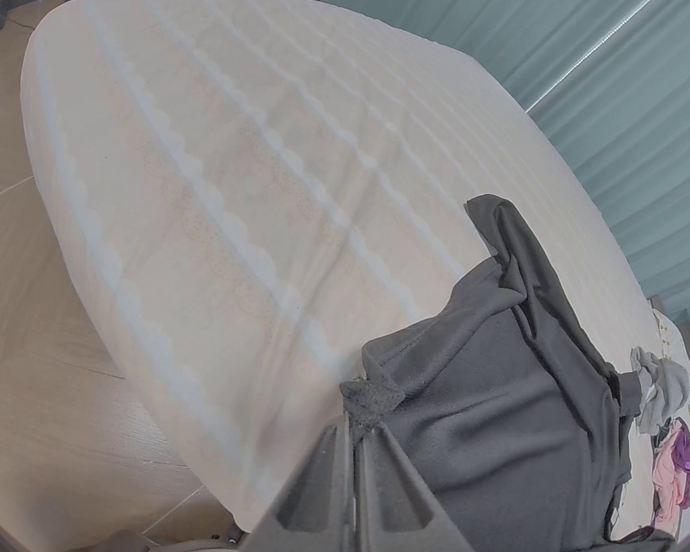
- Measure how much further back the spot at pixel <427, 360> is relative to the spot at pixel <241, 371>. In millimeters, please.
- 27 millimetres.
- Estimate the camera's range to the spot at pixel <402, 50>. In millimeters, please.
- 510 millimetres.
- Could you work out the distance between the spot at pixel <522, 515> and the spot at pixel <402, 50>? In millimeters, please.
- 780 millimetres.
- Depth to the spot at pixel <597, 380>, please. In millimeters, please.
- 302 millimetres.
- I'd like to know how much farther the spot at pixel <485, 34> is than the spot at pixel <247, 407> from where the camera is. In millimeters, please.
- 978 millimetres.
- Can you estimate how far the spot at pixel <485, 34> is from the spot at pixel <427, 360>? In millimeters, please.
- 1794 millimetres.
